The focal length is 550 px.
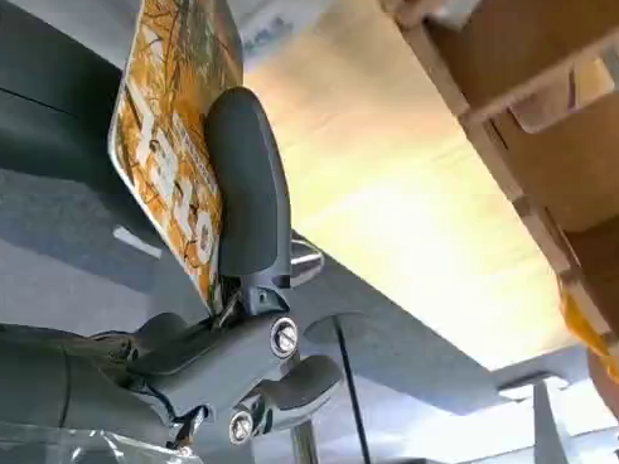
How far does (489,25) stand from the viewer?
0.125 m

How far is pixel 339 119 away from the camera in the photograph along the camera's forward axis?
241 mm

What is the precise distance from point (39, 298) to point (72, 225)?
0.418 m

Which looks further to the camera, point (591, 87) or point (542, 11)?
point (591, 87)

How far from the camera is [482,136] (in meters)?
0.120

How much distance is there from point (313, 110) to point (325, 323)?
206.3 cm

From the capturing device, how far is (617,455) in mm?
5068

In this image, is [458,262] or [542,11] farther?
[458,262]

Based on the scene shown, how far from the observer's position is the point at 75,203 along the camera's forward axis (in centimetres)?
131.9

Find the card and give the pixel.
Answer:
[182,109]

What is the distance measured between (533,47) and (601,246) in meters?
0.094

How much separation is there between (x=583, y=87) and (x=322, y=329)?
2.178 meters

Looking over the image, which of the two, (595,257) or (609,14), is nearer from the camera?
(609,14)

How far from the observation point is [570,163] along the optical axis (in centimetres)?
17.7

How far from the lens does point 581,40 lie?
0.367 feet

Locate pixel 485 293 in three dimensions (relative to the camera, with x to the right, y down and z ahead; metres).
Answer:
(0.124, 0.044, 0.411)

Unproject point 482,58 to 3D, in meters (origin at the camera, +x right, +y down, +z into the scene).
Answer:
(0.036, -0.037, 0.122)

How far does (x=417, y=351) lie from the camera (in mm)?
2688
